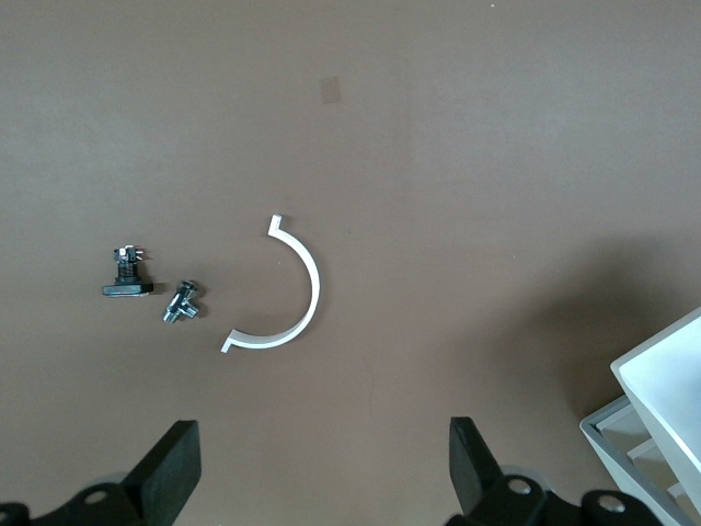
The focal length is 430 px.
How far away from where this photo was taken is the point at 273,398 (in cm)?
59.0

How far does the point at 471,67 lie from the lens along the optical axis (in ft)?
1.671

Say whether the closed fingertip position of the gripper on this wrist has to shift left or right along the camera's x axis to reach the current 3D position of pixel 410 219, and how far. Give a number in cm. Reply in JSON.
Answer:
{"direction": "right", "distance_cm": 8.2}

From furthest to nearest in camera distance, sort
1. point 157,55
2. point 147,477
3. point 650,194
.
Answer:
1. point 650,194
2. point 157,55
3. point 147,477

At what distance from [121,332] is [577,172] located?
0.635 m

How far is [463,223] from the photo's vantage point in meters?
0.546

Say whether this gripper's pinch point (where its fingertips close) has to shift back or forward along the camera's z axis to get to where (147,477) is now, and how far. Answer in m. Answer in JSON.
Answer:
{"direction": "back", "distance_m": 0.050}

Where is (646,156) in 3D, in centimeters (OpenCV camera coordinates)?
(37.0, -14.1, 53.1)

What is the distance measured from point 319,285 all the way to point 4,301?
421 millimetres

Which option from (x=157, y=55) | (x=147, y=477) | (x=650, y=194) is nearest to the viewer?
(x=147, y=477)

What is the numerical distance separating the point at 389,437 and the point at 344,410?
7.7 cm

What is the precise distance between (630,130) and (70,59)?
690 mm

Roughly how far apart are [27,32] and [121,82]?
11.6cm

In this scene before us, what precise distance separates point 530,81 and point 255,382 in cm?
52.6

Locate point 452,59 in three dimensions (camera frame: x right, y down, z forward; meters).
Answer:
(0.119, -0.250, 0.508)

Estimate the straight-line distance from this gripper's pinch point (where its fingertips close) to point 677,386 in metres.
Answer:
0.346

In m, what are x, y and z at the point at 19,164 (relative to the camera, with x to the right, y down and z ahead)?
(-0.419, -0.129, 0.527)

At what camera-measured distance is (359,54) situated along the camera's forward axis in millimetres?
506

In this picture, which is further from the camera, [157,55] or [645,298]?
[645,298]

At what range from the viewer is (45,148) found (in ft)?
1.718

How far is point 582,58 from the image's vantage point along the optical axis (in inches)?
20.01

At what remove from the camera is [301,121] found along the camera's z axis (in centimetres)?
52.0

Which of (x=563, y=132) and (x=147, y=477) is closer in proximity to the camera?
(x=147, y=477)

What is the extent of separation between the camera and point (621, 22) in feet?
1.643

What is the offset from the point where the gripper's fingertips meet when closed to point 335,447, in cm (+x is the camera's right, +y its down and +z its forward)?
(-1.6, 19.5, 44.1)

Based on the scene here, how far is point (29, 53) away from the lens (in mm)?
503
